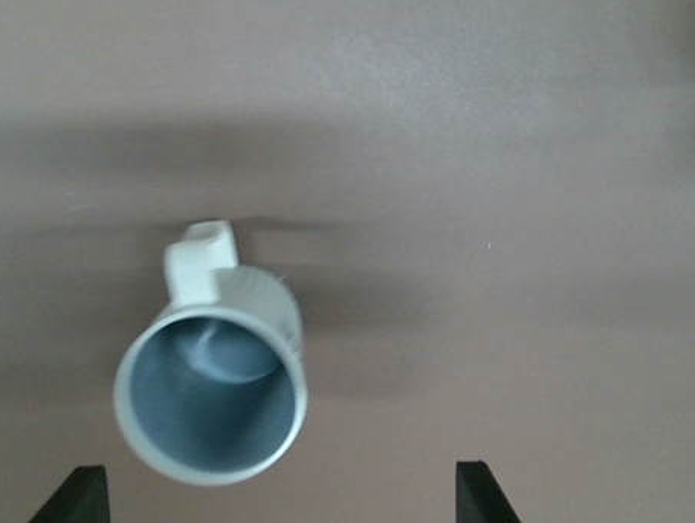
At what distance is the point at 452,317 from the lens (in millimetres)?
350

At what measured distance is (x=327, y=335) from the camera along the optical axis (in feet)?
1.146

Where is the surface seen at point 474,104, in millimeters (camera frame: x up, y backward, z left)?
(84, -320, -68)

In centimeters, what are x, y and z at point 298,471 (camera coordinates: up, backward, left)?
(-13.2, -37.1, 3.1)

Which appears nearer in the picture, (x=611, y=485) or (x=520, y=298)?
(x=520, y=298)

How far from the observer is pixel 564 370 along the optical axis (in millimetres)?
363

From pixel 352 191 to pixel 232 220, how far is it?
68 mm

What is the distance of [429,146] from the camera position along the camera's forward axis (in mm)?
324

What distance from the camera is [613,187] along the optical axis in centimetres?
33.5

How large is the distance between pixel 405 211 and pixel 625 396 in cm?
18.1

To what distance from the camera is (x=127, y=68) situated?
0.304 m

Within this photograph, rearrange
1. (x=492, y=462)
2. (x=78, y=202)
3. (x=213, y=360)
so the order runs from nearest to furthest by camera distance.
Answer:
(x=78, y=202)
(x=213, y=360)
(x=492, y=462)

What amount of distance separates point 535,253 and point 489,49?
11.6 centimetres

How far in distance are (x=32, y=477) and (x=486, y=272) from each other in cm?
30.6

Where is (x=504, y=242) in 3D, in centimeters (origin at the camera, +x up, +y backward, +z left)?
(1.1, -34.0, -8.9)

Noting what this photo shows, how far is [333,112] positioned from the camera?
0.317 metres

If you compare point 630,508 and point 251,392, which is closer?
point 251,392

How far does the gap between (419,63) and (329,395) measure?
7.77 inches

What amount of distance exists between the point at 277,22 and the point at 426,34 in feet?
0.256

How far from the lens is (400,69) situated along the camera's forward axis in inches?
12.31

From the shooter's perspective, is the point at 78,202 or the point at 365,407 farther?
the point at 365,407

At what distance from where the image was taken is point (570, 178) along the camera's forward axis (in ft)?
1.092

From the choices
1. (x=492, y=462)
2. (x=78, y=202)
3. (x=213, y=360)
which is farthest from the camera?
(x=492, y=462)
